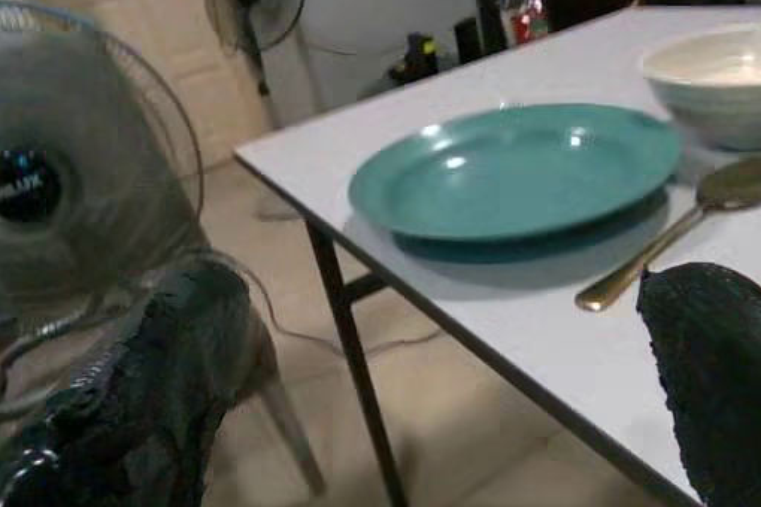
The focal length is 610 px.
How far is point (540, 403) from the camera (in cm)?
28.2
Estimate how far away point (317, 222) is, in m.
0.502
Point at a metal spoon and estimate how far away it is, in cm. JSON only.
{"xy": [748, 182], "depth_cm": 37.8}
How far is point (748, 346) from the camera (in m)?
0.073
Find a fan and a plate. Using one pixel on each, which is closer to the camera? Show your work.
Fan: at (64, 163), depth: about 80.9 cm
Plate: at (518, 172), depth: about 45.9 cm
Comparison: 45.9 < 80.9
Closer to the camera: plate
